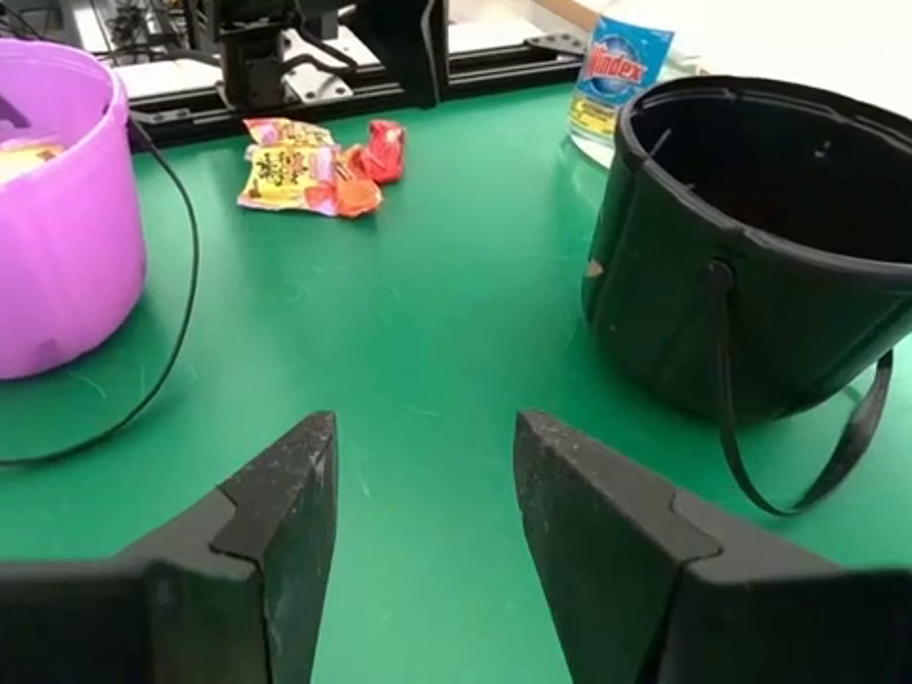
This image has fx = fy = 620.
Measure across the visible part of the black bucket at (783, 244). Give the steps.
Physical size ≈ 20.0 cm
Edges: (665, 400), (860, 103)
Size in pixels = sqrt((860 - 665)^2 + (400 - 103)^2) = 355 px
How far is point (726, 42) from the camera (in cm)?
69.8
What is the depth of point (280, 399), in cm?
35.3
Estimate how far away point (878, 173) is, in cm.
33.8
